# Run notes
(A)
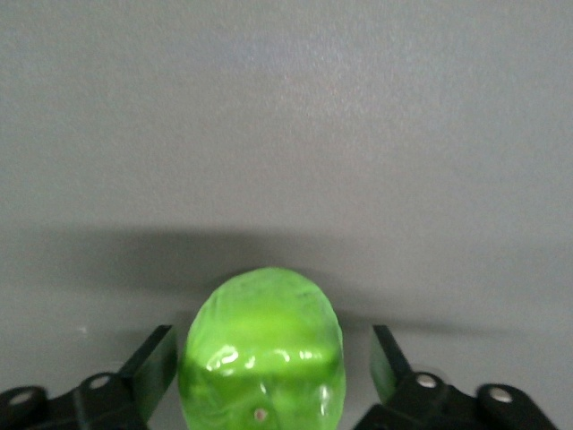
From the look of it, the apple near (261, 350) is 0.115 meters from the camera.
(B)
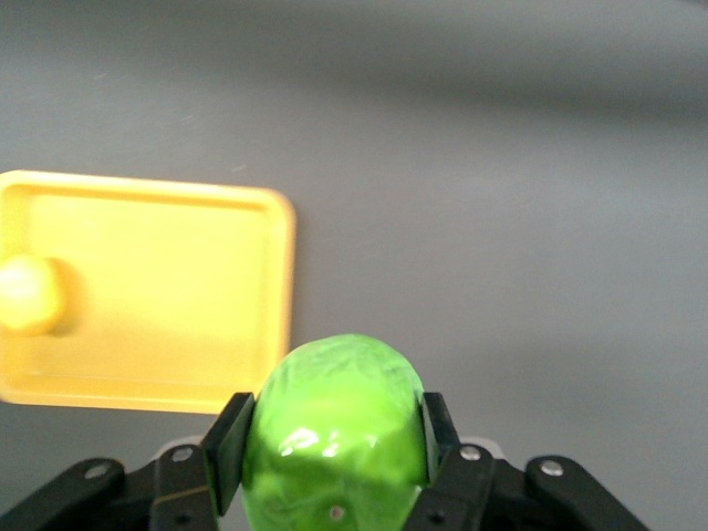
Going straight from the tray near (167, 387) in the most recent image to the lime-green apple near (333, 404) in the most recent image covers 0.446 meters.
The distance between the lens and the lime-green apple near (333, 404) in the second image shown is 0.138 meters.
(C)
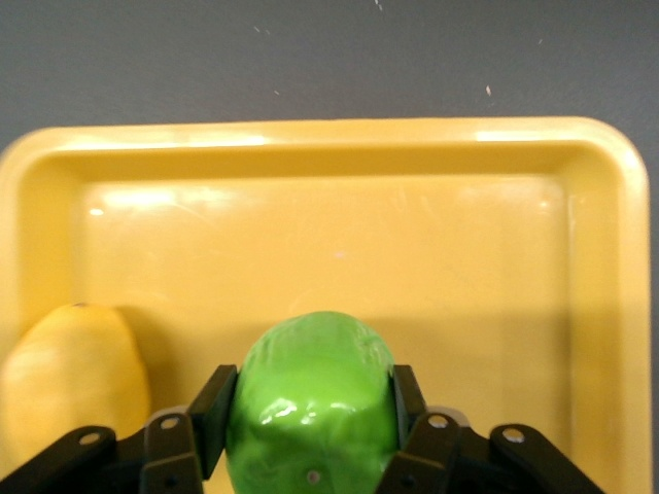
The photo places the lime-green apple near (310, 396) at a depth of 0.123 meters.
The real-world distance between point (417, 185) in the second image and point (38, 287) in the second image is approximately 0.433 meters.
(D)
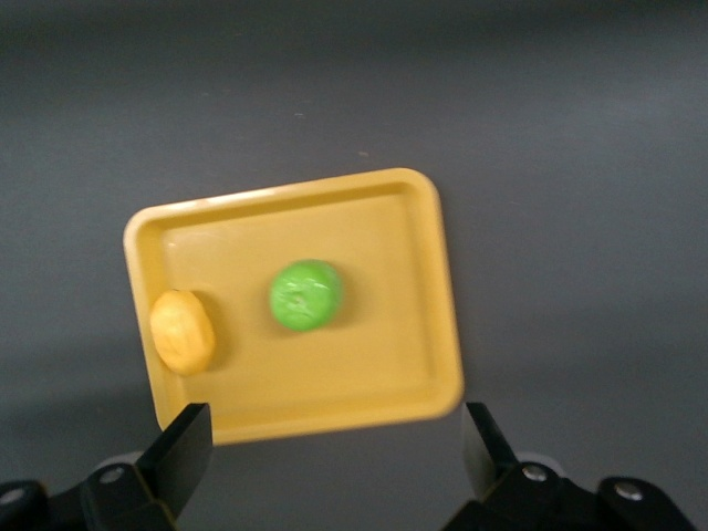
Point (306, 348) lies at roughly 0.477 meters from the camera.
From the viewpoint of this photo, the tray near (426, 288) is 0.460 meters away.
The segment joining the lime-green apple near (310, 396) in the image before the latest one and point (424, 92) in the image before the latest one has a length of 0.179 meters.
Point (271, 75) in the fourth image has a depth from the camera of 0.456 meters.
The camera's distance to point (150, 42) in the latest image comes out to 0.455 meters.
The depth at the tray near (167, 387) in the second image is 0.513 meters.
